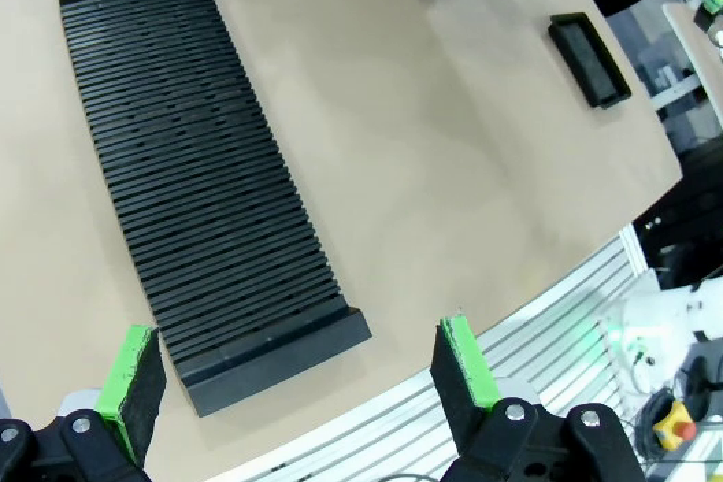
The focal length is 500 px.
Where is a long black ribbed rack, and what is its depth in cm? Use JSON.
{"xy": [251, 310], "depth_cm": 45.0}
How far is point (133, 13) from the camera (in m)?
0.508
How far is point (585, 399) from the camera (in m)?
0.753
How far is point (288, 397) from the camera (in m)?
0.456
